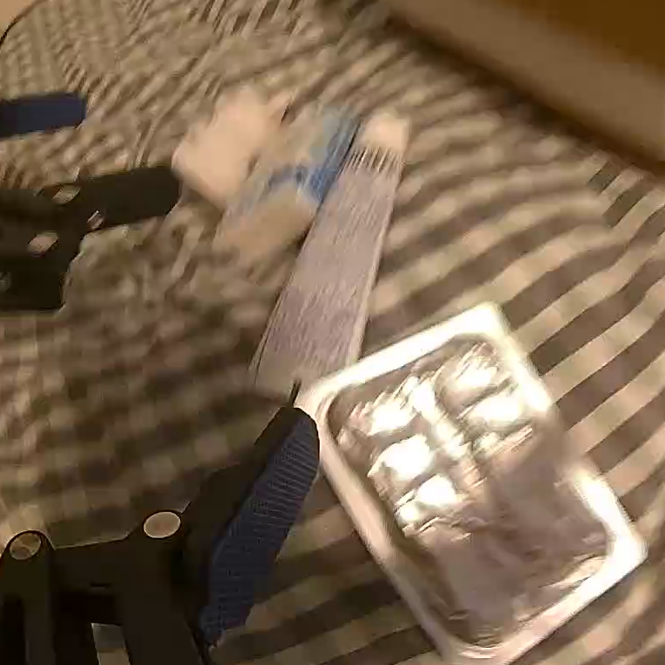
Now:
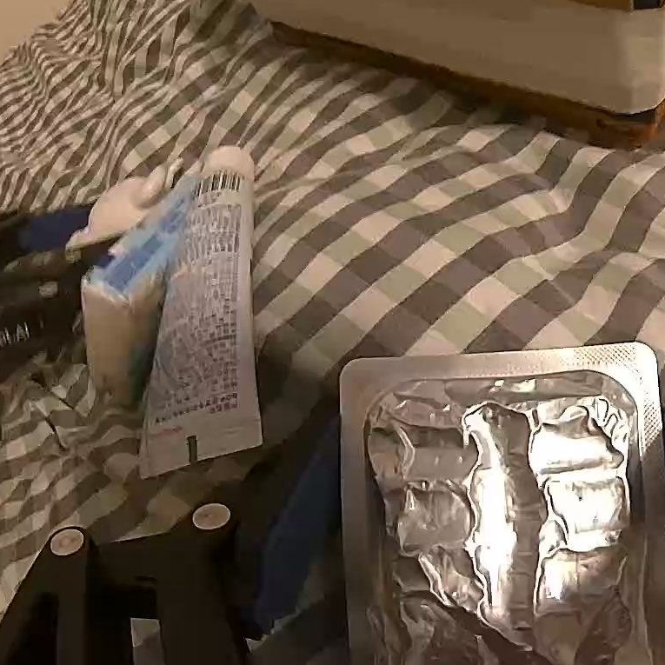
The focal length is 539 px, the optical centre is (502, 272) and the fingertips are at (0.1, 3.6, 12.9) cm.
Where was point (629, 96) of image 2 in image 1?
out of view
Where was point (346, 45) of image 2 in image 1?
[457, 45]
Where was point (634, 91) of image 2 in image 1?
out of view
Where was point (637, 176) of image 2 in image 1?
[658, 200]
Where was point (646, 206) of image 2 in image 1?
[660, 221]
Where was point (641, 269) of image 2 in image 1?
[650, 258]
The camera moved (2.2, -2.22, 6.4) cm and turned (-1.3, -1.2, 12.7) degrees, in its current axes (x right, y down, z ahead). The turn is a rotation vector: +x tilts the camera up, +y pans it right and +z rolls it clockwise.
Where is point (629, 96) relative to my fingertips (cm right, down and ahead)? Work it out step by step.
Match in image 1: out of view, so can't triangulate
Depth ≈ 15.6 cm
Right of the camera ≈ 3.9 cm
Down from the camera ≈ -5.4 cm
Offset = (right, down, depth) - fingertips = (3.9, -5.4, 15.6) - (0.1, 3.6, 12.9) = (3.8, -9.0, 2.7) cm
Between the fingers? no
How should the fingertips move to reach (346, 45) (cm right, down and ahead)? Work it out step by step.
Match in image 1: (457, 45)
Lens distortion: too large to triangulate
Depth ≈ 21.4 cm
Right of the camera ≈ -6.9 cm
Down from the camera ≈ -9.9 cm
Offset = (right, down, depth) - fingertips = (-6.9, -9.9, 21.4) - (0.1, 3.6, 12.9) = (-7.0, -13.5, 8.5) cm
Between the fingers? no
